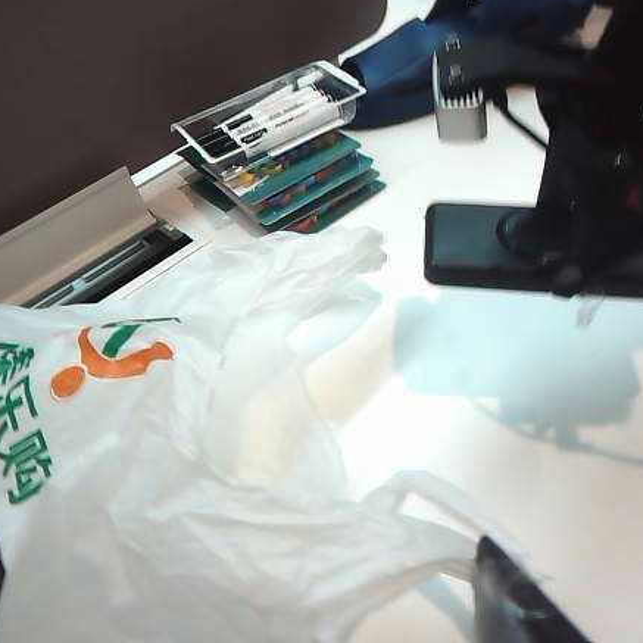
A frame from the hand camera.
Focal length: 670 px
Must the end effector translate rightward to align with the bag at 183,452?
No
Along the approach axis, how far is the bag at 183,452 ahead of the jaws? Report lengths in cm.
Approximately 12 cm.
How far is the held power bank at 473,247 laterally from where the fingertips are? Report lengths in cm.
Estimate: 11 cm to the right.
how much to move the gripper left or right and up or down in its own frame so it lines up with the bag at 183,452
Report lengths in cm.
Go 3 cm to the left and 9 cm down.
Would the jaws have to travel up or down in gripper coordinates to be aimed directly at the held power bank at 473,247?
It's down in the gripper's frame.
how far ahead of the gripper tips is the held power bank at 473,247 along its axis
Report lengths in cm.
Close to 28 cm.
